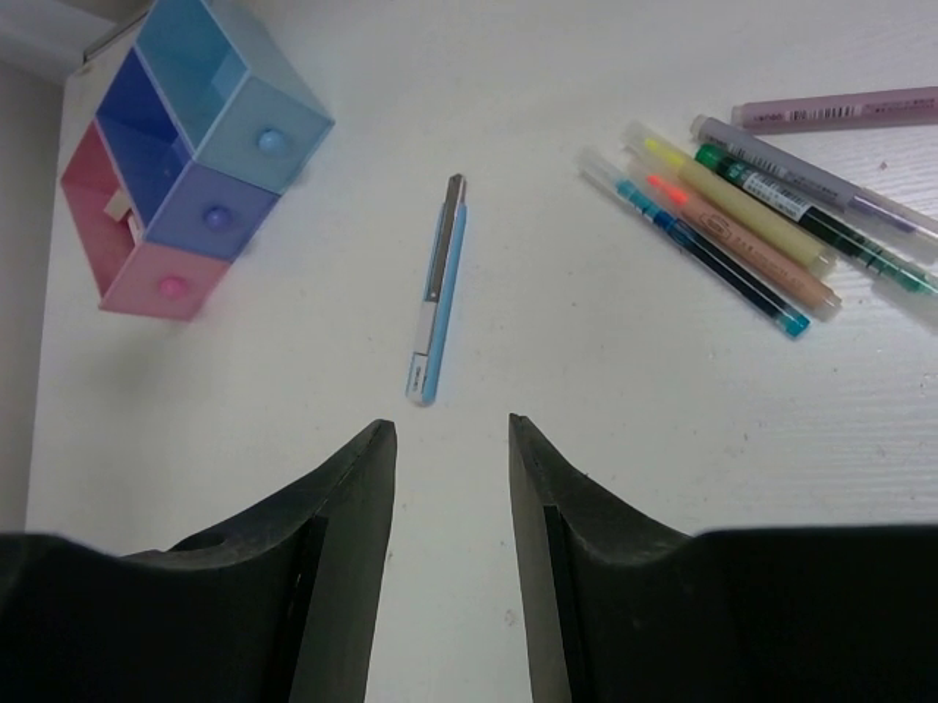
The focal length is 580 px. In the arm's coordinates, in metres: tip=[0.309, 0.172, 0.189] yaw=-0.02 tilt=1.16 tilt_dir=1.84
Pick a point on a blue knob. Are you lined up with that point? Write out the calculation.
Blue knob: at (271, 142)
Spot straight below the gripper: (648, 448)
Error right in the picture ≈ -0.233 m
Error up in the picture ≈ 0.218 m
Picture right, in the arm's axes = (cos(yaw), sin(yaw)) = (cos(-0.02), sin(-0.02)) = (1.000, -0.020)
Picture up, in the arm's axes = (-sin(yaw), cos(yaw)) = (0.020, 1.000)
Move = error right · picture right + error up · picture up = -0.233 · (1.000, -0.020) + 0.218 · (0.020, 1.000) = (-0.229, 0.223) m
New position = tip + move = (0.309, 0.172) + (-0.229, 0.223) = (0.080, 0.395) m
Distance to move = √((-0.229)² + 0.223²) = 0.320 m
Lined up (within 0.02 m)? 0.320 ≥ 0.02, so no
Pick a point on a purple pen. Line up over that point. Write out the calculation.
Purple pen: at (913, 106)
Spot straight below the gripper: (648, 448)
Error right in the picture ≈ 0.122 m
Error up in the picture ≈ 0.131 m
Picture right, in the arm's axes = (cos(yaw), sin(yaw)) = (cos(-0.02), sin(-0.02)) = (1.000, -0.020)
Picture up, in the arm's axes = (-sin(yaw), cos(yaw)) = (0.020, 1.000)
Move = error right · picture right + error up · picture up = 0.122 · (1.000, -0.020) + 0.131 · (0.020, 1.000) = (0.125, 0.129) m
New position = tip + move = (0.309, 0.172) + (0.125, 0.129) = (0.434, 0.301) m
Distance to move = √(0.125² + 0.129²) = 0.180 m
Lined up before the move (within 0.02 m)? 0.180 ≥ 0.02, so no
